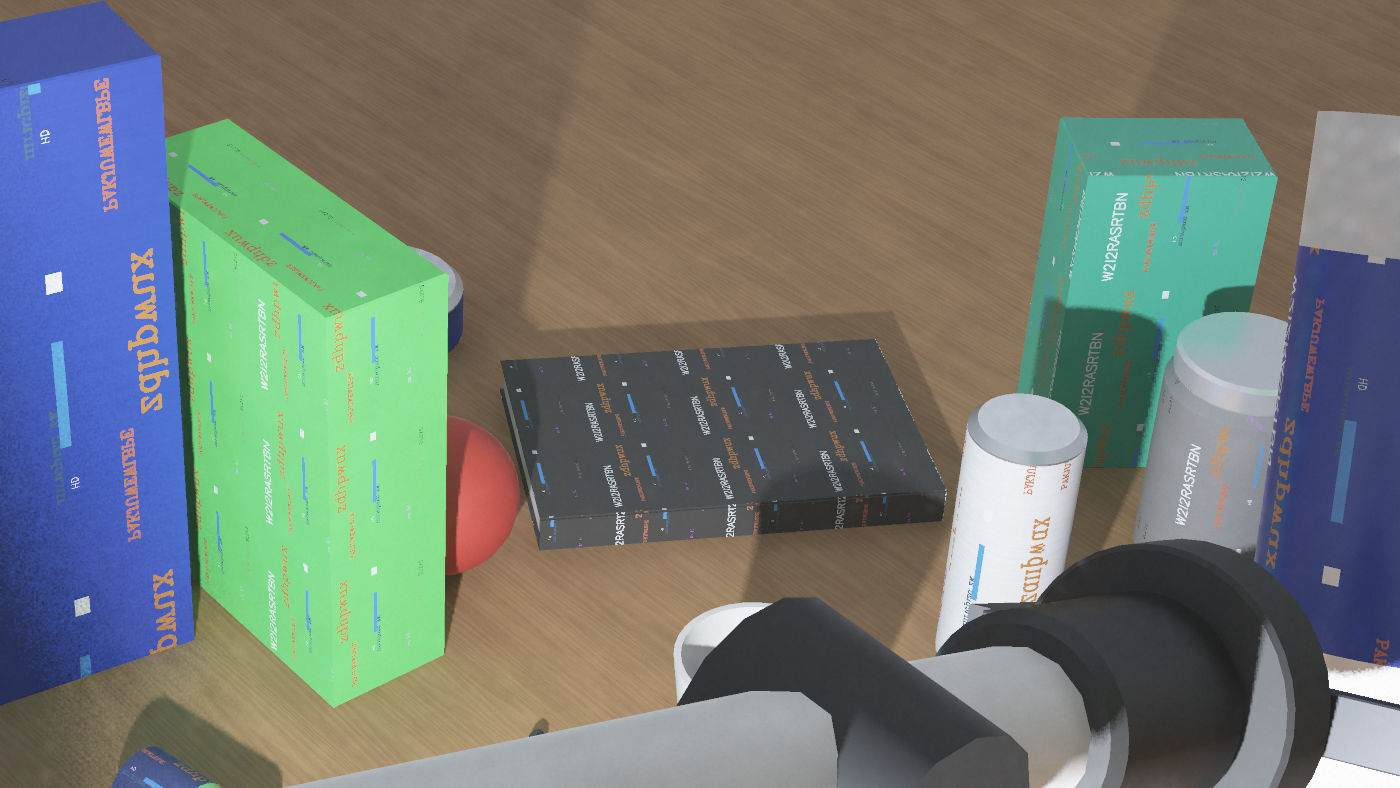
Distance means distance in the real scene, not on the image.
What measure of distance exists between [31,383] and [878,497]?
1.403 ft

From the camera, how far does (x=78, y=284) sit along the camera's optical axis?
1058 millimetres

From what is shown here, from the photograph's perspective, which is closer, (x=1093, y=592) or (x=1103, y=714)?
(x=1103, y=714)

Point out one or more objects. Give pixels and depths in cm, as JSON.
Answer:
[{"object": "box", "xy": [308, 414], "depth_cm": 108.4}]

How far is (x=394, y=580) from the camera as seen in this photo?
1147 millimetres

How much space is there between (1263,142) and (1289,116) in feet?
0.148

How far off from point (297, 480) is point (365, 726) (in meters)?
0.120

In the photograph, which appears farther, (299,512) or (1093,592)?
(299,512)

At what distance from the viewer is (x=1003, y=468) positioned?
1129 millimetres

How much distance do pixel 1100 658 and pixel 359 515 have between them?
57.4cm

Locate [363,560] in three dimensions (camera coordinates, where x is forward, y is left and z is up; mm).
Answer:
(1127, 146, -72)

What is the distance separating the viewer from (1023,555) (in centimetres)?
115.2

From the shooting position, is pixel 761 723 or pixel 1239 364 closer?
pixel 761 723

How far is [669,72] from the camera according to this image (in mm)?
1696

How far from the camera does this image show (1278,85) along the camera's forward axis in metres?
1.736

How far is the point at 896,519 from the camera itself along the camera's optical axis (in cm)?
129.9

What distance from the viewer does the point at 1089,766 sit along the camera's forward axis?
58.8 cm

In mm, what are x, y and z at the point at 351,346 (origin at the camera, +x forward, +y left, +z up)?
(1062, 142, 19)
